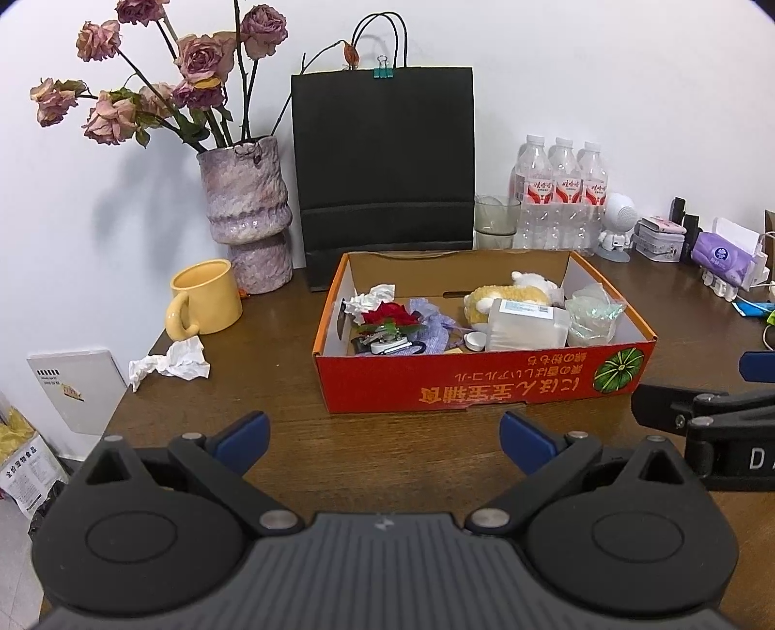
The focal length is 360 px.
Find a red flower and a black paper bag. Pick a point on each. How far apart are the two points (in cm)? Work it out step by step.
Red flower: at (394, 311), depth ≈ 37.5 cm
Black paper bag: at (383, 149), depth ≈ 46.4 cm
Difference across the image ≈ 23.0 cm
Depth difference = 46.4 − 37.5 = 8.9 cm
Total distance = √(difference across the image² + depth difference²) = √(23.0² + 8.9²) = 24.7 cm
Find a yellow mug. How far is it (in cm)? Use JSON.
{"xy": [206, 305], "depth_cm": 44.7}
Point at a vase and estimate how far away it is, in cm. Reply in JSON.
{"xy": [248, 213], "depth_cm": 47.6}
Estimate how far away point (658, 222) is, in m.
0.600
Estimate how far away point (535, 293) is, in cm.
39.1
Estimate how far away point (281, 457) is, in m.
0.296
